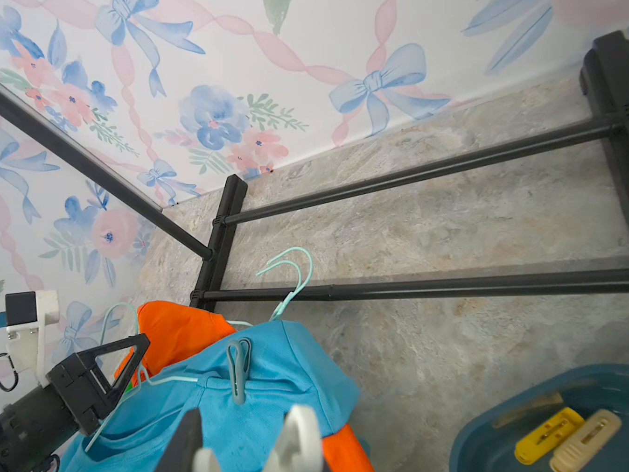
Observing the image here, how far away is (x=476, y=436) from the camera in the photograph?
27.6 centimetres

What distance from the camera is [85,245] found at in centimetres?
71.0

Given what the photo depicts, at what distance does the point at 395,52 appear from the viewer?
495mm

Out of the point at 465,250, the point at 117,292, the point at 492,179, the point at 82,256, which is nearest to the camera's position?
the point at 465,250

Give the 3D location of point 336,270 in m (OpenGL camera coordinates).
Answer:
(0.027, -0.048, -0.482)

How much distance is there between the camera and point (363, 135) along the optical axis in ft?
2.000

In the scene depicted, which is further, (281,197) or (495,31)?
(281,197)

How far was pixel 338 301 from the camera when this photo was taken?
0.453 m

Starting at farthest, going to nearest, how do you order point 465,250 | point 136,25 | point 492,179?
point 136,25
point 492,179
point 465,250

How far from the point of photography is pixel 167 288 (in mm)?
661

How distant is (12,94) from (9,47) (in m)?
0.134

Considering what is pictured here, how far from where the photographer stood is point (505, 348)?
350mm

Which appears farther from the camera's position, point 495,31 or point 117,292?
point 117,292

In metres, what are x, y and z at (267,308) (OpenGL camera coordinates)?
(-0.080, -0.111, -0.501)

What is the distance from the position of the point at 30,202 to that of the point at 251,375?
2.334ft

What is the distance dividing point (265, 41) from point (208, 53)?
101 millimetres

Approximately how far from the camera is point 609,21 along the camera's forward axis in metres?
0.456

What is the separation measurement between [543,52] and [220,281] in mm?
564

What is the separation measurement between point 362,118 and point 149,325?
478mm

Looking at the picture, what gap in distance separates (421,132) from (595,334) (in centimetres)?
32.2

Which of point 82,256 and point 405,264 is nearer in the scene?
point 405,264

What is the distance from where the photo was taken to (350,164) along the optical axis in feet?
1.897

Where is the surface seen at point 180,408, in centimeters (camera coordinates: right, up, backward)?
(-13.9, -16.8, -29.8)
